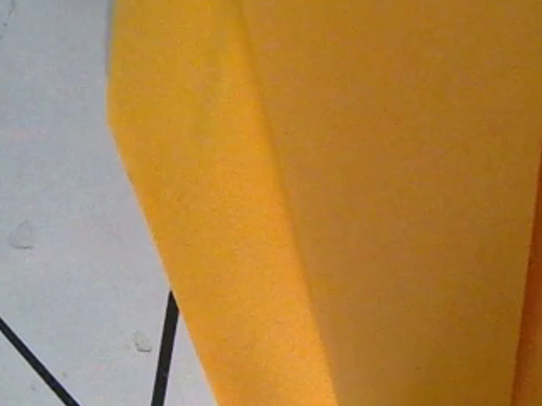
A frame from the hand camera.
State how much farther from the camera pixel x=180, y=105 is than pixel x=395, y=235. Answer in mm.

36 millimetres

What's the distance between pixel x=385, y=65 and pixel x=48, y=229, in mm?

109 millimetres

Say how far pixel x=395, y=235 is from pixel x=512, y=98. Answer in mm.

22 millimetres

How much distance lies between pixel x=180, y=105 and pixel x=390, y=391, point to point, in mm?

61 millimetres

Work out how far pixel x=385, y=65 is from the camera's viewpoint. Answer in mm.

82 millimetres

